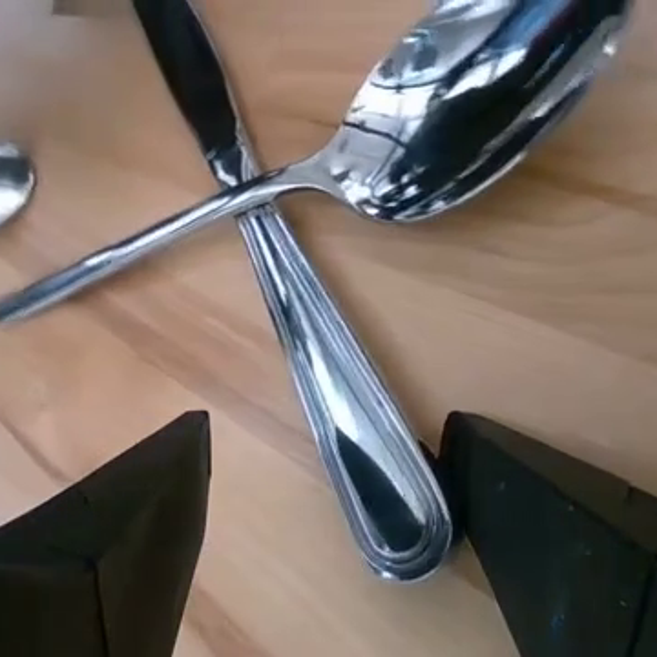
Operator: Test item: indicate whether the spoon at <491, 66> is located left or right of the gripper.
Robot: Right for the spoon at <491, 66>.
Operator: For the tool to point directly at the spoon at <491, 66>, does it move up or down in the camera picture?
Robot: Up, in the camera frame.
